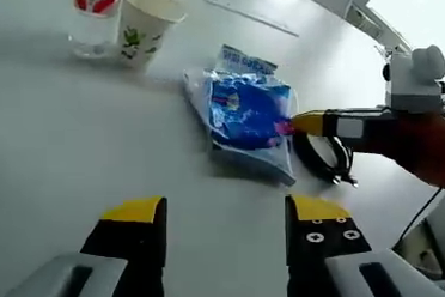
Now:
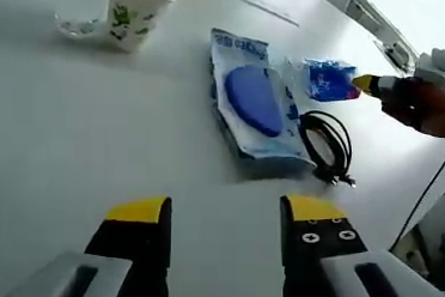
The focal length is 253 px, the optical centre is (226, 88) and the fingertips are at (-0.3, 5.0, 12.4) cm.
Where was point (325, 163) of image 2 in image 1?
[327, 165]
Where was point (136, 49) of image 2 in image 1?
[145, 67]
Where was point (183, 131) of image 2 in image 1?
[190, 142]
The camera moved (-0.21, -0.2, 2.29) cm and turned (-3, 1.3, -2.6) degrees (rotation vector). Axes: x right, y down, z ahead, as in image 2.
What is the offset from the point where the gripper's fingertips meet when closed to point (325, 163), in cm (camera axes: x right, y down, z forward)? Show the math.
Same point in image 1: (327, 165)
Lens distortion: too large to triangulate
Depth ≈ 28.8 cm
Right of the camera ≈ 12.4 cm
Down from the camera ≈ 9.3 cm
From the fingertips = (right, down, depth) - fingertips = (12.4, 9.3, 28.8) - (-0.3, 5.0, 12.4) = (12.7, 4.3, 16.4) cm
Would the fingertips close on that exact spot? no
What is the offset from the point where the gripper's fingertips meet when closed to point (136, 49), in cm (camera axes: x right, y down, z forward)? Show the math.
Same point in image 1: (145, 67)
Lens distortion: small
Corrected for the turn = (145, 67) rotated by (3, -1.3, 2.6) degrees = (139, 50)
Disparity in x = 139 - 136 = 3 px, too small to triangulate
Depth ≈ 26.6 cm
Right of the camera ≈ -9.9 cm
Down from the camera ≈ -4.3 cm
From the fingertips = (right, down, depth) - fingertips = (-9.9, -4.3, 26.6) - (-0.3, 5.0, 12.4) = (-9.6, -9.3, 14.2) cm
Would the fingertips close on that exact spot? no
